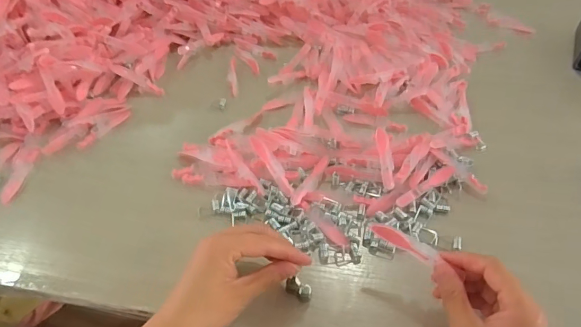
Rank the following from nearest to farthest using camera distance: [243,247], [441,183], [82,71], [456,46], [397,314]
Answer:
[243,247]
[397,314]
[441,183]
[82,71]
[456,46]

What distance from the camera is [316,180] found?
431 mm

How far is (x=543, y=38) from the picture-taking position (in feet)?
2.086

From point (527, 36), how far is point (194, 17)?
0.520 m

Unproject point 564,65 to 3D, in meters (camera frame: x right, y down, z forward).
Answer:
(0.396, -0.142, 0.586)

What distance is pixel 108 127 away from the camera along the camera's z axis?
1.643 ft

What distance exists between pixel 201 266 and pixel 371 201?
19.0 centimetres

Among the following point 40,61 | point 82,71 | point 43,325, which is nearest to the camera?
point 40,61

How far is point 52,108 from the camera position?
497 millimetres

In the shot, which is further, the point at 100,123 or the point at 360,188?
the point at 100,123

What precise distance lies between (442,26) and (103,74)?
0.511m

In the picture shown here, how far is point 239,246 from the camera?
1.009ft

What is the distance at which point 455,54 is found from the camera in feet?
1.944

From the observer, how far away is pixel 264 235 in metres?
0.318

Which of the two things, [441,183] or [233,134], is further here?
[233,134]

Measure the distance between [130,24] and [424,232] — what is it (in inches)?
19.45

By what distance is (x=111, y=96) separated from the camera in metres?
0.549

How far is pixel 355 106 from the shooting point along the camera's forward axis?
0.513 meters

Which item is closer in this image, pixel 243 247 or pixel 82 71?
pixel 243 247

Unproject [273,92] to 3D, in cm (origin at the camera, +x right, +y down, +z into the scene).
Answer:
(-2.3, -9.6, 55.0)

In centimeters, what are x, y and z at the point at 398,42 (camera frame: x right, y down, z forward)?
(16.1, -18.1, 60.6)

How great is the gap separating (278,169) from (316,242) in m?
0.090

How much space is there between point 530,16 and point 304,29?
38.8 cm
